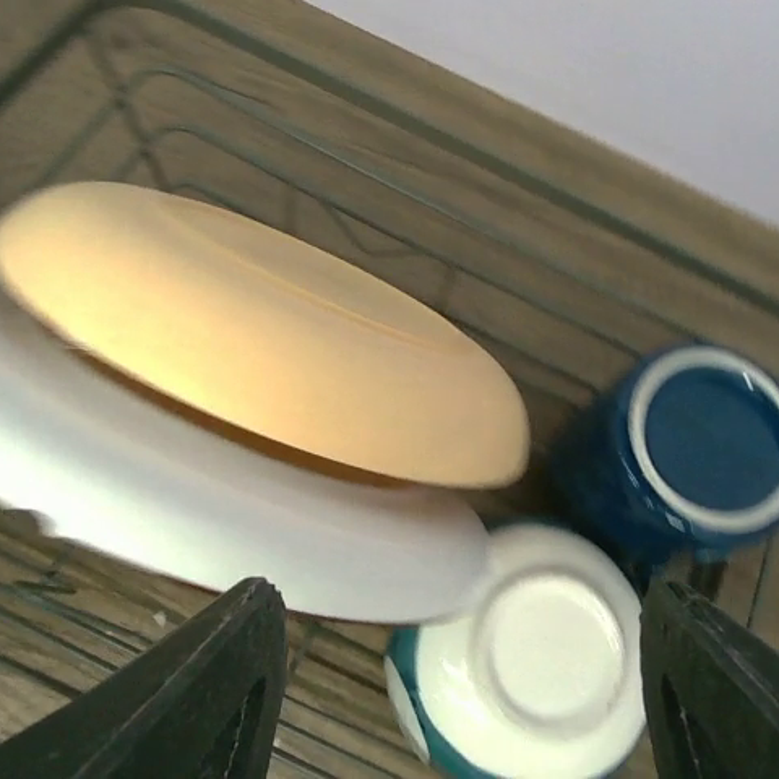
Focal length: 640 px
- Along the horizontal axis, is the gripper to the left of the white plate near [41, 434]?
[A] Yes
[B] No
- B
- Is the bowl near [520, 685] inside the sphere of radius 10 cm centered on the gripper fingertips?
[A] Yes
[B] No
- B
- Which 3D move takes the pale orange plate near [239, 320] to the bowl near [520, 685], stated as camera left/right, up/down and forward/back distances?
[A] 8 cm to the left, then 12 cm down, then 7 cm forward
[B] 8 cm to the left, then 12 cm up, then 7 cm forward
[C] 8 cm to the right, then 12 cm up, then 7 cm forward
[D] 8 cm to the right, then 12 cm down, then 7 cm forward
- D
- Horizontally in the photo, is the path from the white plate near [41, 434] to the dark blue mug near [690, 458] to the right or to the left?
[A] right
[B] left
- A
